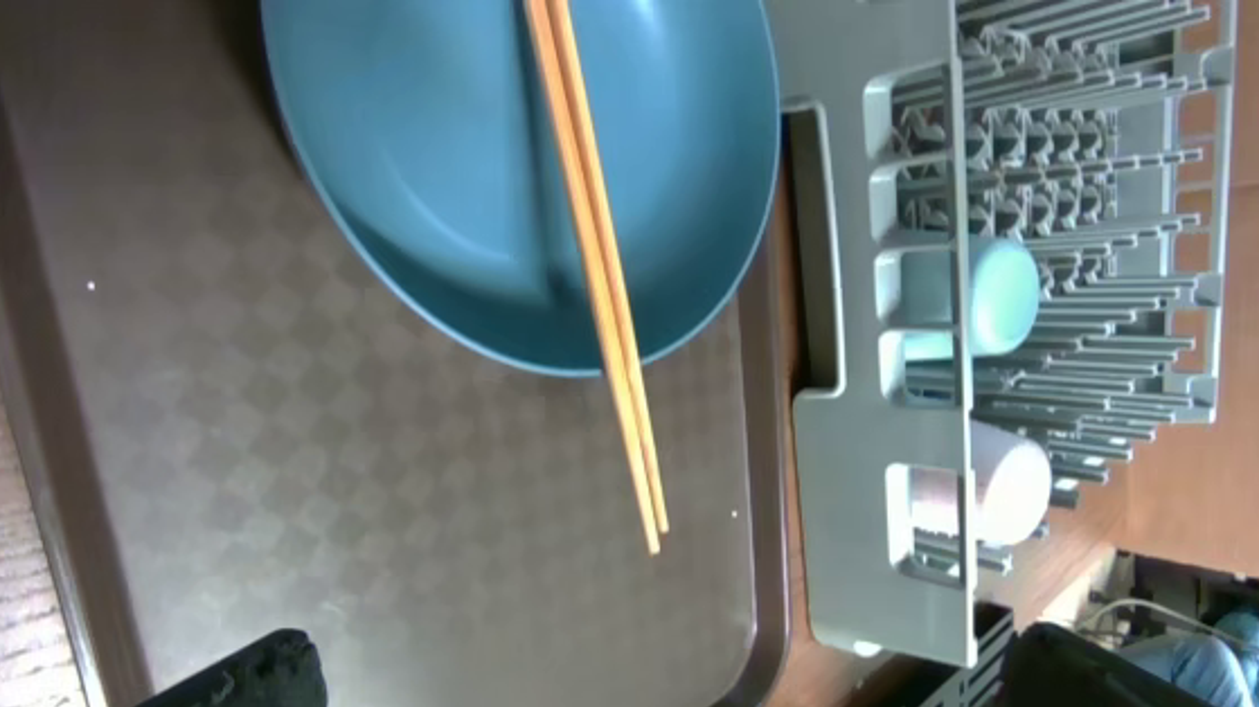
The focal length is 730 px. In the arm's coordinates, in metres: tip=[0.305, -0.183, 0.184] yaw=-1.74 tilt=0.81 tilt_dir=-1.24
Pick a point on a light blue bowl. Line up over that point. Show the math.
Light blue bowl: pixel (406, 75)
Where the gripper would land: (257, 463)
Error right in the image: about 0.051 m
Error up in the image: about 0.131 m
Image right, in the arm's axes = (cos(yaw), sin(yaw)) = (cos(-1.74), sin(-1.74)) = (-0.168, -0.986)
Image up, in the arm's axes = (-sin(yaw), cos(yaw)) = (0.986, -0.168)
Move = error right * image right + error up * image up = 0.051 * (-0.168, -0.986) + 0.131 * (0.986, -0.168) = (0.121, -0.072) m
New position = tip + move = (0.305, -0.183) + (0.121, -0.072) = (0.426, -0.255) m
Length of the move = sqrt(0.121^2 + (-0.072)^2) = 0.141 m
Lined up before the move (within 0.02 m)? 0.141 >= 0.02, so no
